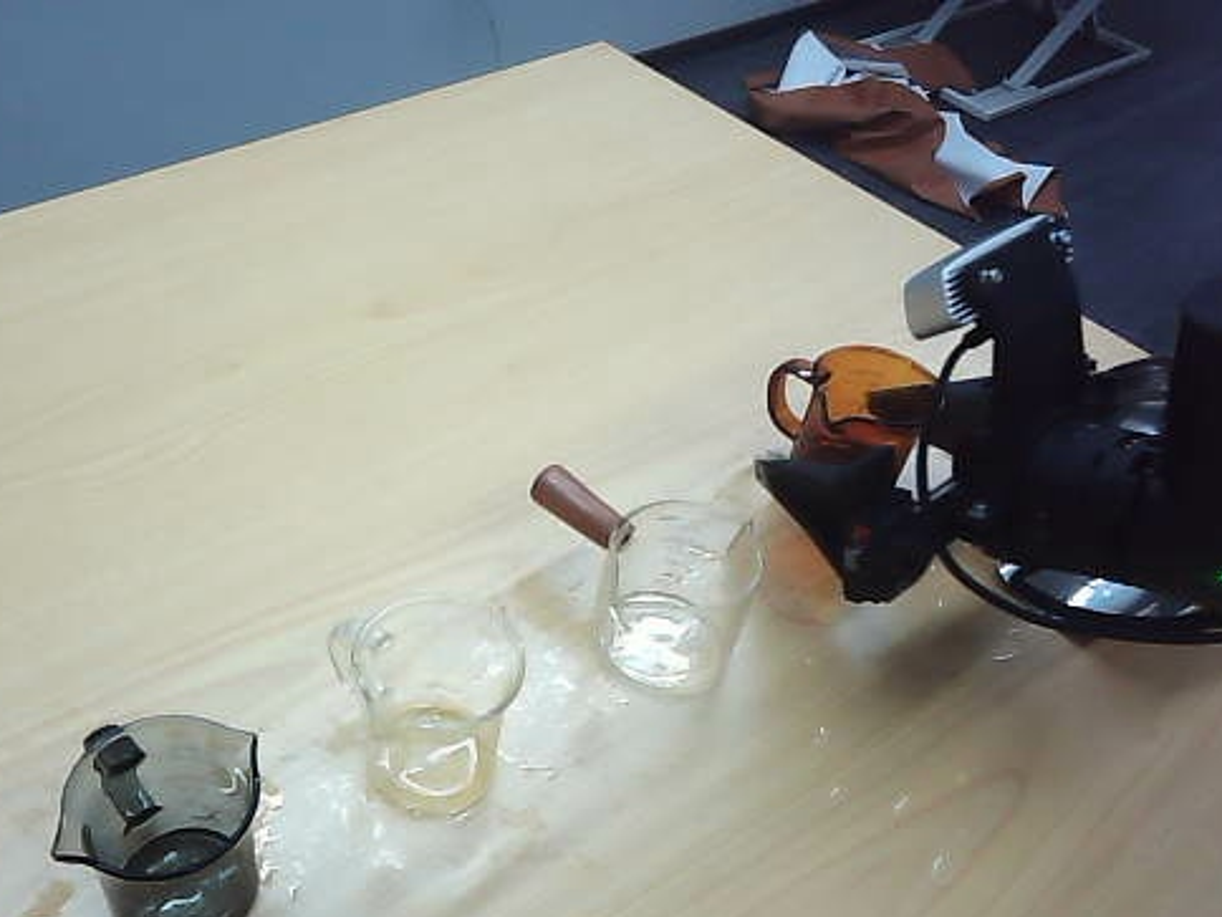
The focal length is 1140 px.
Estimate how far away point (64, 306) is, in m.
0.608
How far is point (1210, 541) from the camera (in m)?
0.378
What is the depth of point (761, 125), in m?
2.477
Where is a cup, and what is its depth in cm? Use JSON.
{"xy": [433, 668], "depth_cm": 46.6}
